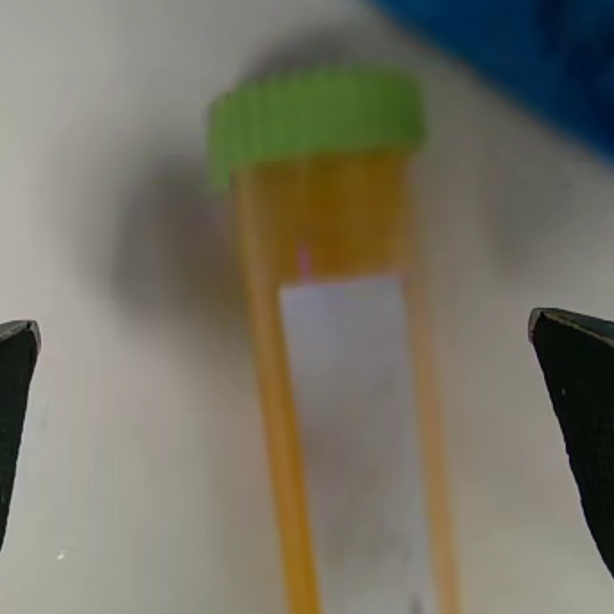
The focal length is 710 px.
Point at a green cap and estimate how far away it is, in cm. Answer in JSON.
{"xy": [333, 110], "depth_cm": 10.2}
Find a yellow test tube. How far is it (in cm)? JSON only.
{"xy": [310, 149], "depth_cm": 10.2}
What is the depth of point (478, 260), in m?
0.12
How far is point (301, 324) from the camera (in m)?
0.11
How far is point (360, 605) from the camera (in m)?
0.11
